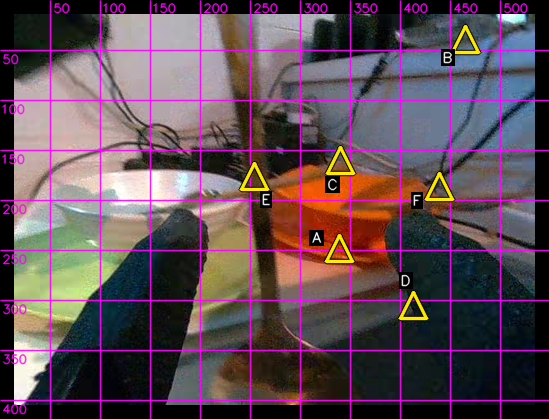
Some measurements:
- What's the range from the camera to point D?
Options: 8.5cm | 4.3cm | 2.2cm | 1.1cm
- 8.5cm
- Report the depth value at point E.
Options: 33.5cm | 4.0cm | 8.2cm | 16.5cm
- 8.2cm
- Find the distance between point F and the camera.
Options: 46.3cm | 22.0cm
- 46.3cm
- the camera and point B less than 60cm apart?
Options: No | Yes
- Yes
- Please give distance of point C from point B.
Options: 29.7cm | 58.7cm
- 29.7cm
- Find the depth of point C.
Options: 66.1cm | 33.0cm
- 66.1cm
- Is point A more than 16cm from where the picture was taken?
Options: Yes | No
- Yes
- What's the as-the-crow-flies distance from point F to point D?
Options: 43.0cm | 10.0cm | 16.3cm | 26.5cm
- 43.0cm
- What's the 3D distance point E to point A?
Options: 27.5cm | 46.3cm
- 27.5cm
